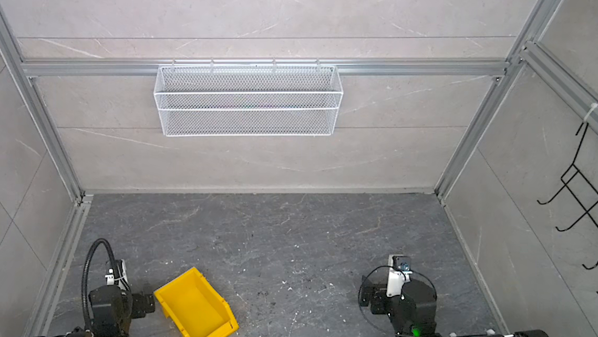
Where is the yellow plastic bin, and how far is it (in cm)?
(207, 319), 95.9 cm
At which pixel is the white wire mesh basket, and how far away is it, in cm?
(185, 106), 90.4 cm
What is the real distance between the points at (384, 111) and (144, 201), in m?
0.761
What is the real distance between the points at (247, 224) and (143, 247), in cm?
31.2
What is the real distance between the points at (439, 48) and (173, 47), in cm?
64.0
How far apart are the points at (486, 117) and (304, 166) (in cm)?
50.7
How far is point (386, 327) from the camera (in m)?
0.945
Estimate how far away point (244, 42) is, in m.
0.903
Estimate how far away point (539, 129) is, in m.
0.878
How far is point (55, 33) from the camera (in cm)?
89.4
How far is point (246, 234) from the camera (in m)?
1.126
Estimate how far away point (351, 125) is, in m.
1.077
